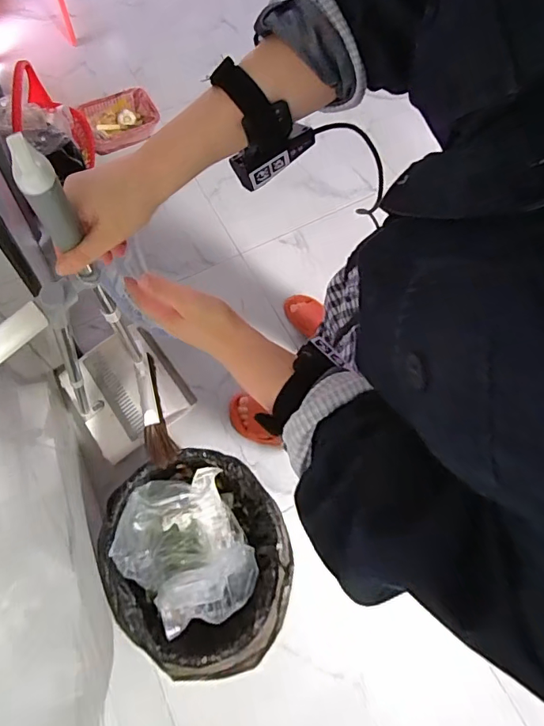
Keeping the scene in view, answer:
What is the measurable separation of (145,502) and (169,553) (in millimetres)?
81

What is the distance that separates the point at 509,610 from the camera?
0.925ft

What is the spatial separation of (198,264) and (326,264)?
0.35 meters

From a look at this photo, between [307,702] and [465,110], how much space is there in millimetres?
1044

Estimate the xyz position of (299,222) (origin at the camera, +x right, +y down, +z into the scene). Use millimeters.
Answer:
(75, -395, 1244)

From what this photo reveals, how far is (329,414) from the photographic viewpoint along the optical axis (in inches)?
13.74

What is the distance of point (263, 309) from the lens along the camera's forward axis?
1171 millimetres

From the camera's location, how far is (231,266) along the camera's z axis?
119.6 cm

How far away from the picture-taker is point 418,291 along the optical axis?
25.0 cm

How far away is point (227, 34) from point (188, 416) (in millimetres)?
1285

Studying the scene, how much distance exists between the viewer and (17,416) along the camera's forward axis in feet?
2.93

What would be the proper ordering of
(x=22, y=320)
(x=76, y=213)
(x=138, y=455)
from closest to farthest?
1. (x=76, y=213)
2. (x=22, y=320)
3. (x=138, y=455)

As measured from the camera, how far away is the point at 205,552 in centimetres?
84.8

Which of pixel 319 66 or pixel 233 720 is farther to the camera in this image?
pixel 233 720

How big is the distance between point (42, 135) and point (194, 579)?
0.88m

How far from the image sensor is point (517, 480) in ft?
0.68

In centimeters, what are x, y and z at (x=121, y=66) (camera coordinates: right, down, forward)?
(-48.8, -98.4, 127.6)

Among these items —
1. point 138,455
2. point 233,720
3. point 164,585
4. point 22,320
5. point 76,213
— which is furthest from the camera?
point 138,455

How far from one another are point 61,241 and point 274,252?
3.154 ft

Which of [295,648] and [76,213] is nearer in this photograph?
[76,213]

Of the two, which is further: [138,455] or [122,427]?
[138,455]

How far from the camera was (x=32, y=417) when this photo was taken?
90.9 centimetres

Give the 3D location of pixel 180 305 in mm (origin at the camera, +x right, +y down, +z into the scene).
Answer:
(-79, -53, 395)
